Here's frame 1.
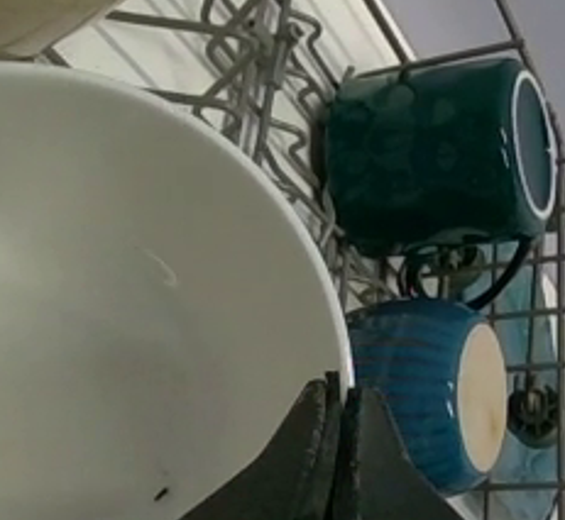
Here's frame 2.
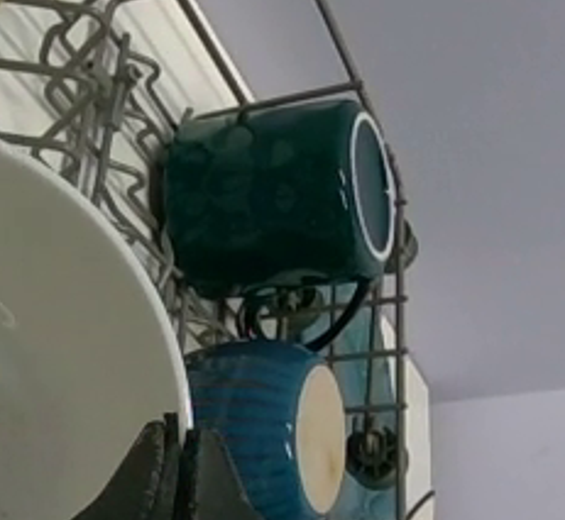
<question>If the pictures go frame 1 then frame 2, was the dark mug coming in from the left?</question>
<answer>no</answer>
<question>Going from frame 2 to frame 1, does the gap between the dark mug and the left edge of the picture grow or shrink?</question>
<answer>grow</answer>
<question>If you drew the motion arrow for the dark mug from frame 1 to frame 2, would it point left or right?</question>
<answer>left</answer>
